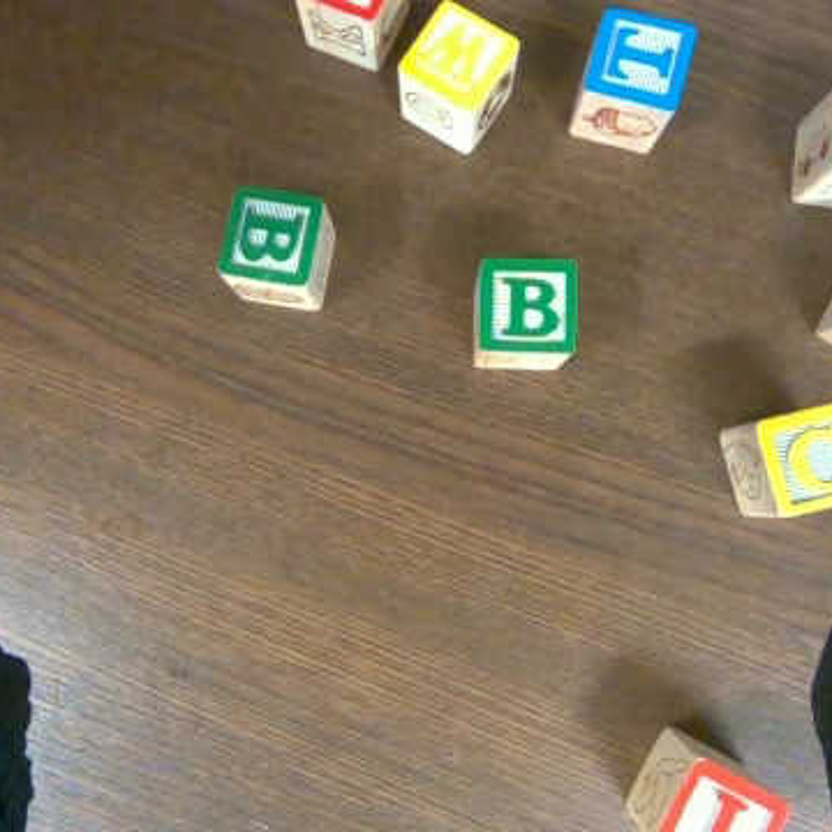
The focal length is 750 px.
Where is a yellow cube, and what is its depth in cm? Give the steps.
Position in the image: (796, 454)
Endpoints: (786, 414), (809, 511)
Size in pixels = sqrt((809 - 786)^2 + (511 - 414)^2) = 100 px
Actual size: about 3.0 cm
Distance from the camera = focal length * actual size / size in pixels = 750 * 3.0 / 100 = 22.5 cm
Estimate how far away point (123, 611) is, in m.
0.259
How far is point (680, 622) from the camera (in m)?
0.249
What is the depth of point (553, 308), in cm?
23.3
